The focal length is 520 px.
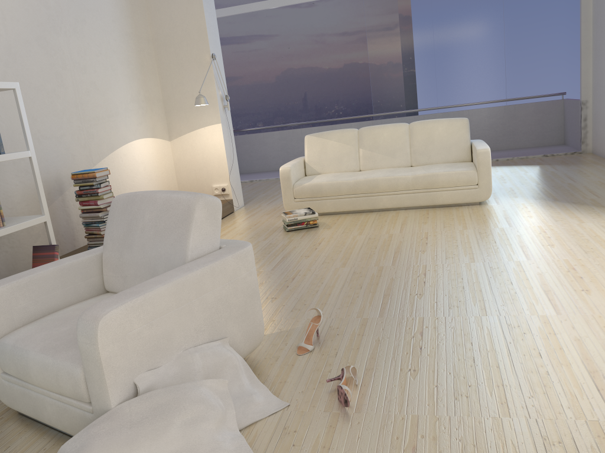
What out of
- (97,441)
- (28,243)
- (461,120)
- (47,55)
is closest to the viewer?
(97,441)

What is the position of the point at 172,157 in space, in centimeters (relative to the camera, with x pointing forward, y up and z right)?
(652, 86, -161)

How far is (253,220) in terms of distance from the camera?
19.2 feet

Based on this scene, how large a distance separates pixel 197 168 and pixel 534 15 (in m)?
5.25

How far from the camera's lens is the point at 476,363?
2.27 m

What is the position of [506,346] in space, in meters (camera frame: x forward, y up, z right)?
(2.37, -0.54, 0.92)

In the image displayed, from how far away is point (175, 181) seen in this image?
6557 millimetres

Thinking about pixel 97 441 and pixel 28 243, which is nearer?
pixel 97 441

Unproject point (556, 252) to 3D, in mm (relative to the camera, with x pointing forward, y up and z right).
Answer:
(3563, -175, 1726)

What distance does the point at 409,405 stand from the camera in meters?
2.02

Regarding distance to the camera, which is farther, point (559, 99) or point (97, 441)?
point (559, 99)

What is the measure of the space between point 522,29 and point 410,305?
6.21m

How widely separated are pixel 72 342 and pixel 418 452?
1.34 metres

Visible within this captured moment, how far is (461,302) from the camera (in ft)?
9.57

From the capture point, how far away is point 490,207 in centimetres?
509

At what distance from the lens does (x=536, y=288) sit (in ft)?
9.82

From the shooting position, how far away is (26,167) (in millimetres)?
4207

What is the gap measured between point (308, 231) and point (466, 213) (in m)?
1.51

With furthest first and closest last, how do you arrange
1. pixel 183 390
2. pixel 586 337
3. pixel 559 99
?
pixel 559 99
pixel 586 337
pixel 183 390

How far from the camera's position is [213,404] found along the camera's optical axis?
1855 millimetres

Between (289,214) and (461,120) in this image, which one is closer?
(289,214)

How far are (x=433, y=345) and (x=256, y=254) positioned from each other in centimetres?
223

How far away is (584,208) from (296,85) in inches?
387
